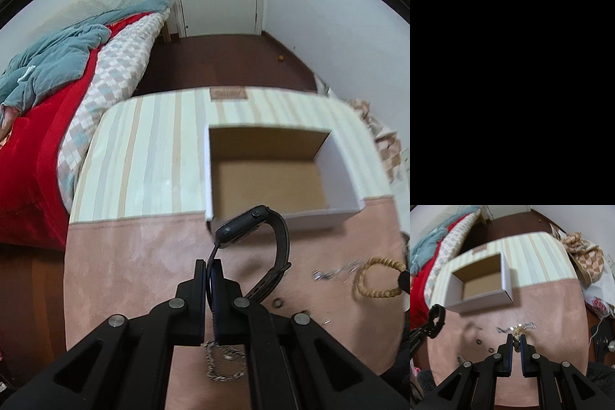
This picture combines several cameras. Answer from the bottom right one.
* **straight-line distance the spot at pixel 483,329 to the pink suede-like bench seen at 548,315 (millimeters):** 166
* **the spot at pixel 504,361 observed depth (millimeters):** 68
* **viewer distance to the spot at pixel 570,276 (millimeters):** 231
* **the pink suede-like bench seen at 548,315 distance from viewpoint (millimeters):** 216
